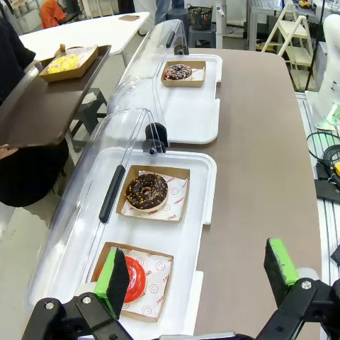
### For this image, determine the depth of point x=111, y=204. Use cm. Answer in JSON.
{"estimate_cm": 35.4}

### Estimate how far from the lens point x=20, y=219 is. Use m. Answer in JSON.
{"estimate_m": 1.586}

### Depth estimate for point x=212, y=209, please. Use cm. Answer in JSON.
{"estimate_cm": 52.0}

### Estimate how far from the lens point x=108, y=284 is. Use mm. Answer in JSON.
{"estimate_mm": 114}

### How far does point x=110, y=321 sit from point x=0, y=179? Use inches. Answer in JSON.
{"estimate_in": 30.2}

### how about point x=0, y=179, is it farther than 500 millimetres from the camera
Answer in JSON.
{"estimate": true}

